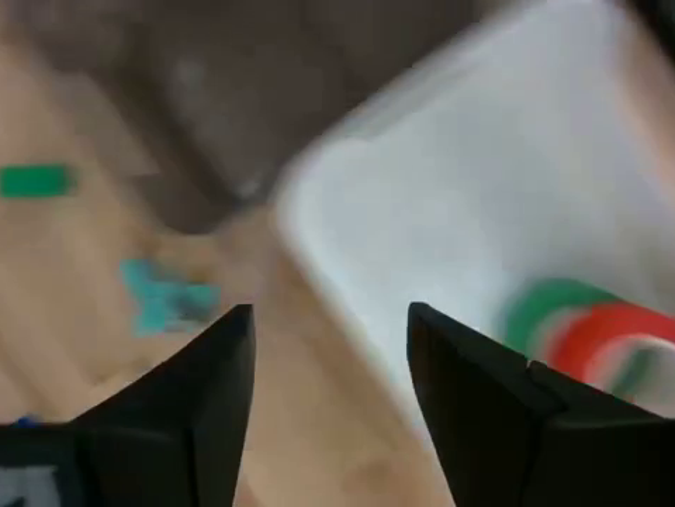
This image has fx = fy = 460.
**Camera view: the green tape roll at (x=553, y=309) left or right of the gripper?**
right

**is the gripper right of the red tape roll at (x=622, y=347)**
nope

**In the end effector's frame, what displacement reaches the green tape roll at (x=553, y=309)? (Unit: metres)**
0.128 to the right, 0.058 down, 0.124 forward

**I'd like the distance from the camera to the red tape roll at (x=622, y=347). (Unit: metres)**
0.239

